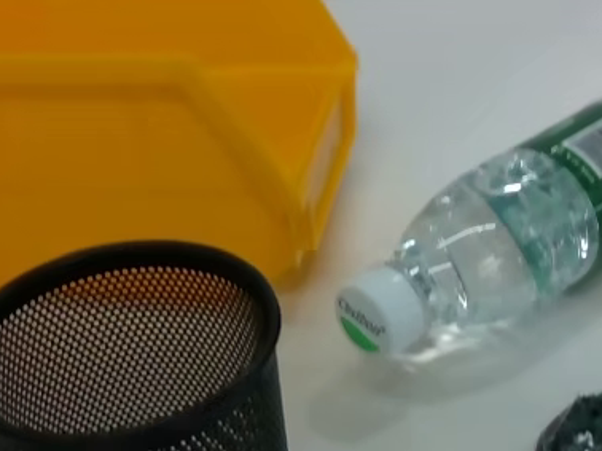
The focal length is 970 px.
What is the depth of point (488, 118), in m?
0.526
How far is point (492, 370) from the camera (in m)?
0.363
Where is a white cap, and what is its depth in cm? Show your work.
Location: (383, 314)
Edge pixels: (358, 278), (407, 351)
Span in pixels = sqrt((407 - 358)**2 + (351 - 278)**2) = 88 px
Physical span ~ 3.1 cm
Distance = focal length * physical span / span in pixels = 970 * 3.1 / 88 = 34.2 cm
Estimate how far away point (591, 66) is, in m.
0.561
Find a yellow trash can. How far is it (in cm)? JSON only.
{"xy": [15, 109], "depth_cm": 37.0}
